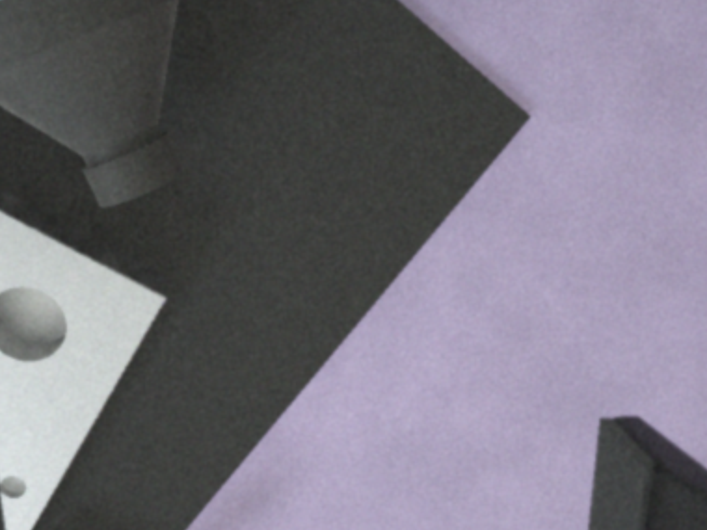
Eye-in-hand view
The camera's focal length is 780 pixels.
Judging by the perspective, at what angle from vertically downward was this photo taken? about 19 degrees
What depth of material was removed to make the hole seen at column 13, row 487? about 0.4 centimetres
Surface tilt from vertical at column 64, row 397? about 90 degrees
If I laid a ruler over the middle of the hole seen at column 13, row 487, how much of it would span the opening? about 1.0 centimetres
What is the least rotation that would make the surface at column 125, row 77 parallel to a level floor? about 45 degrees
